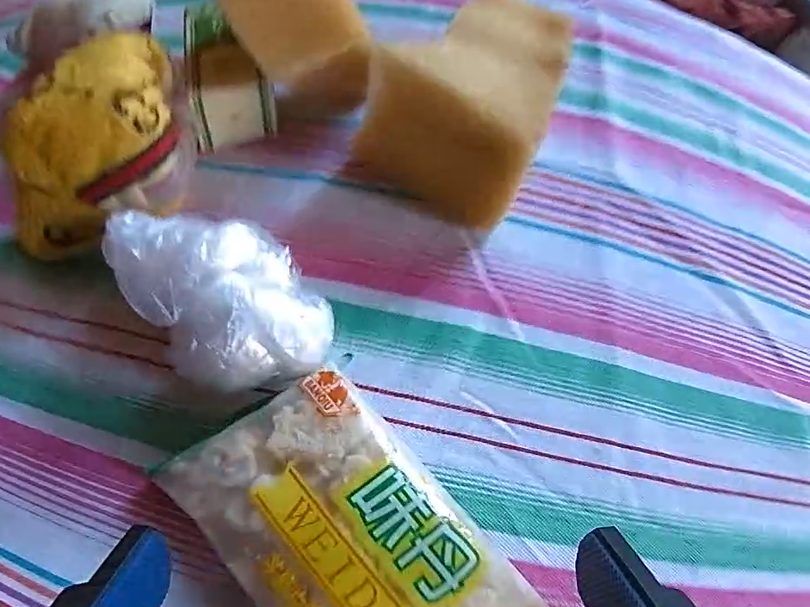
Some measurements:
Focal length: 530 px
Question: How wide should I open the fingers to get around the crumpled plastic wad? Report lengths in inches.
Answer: 1.5 in

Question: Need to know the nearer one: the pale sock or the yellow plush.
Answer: the yellow plush

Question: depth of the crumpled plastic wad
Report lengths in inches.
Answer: 4.7 in

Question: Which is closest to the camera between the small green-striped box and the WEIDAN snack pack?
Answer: the WEIDAN snack pack

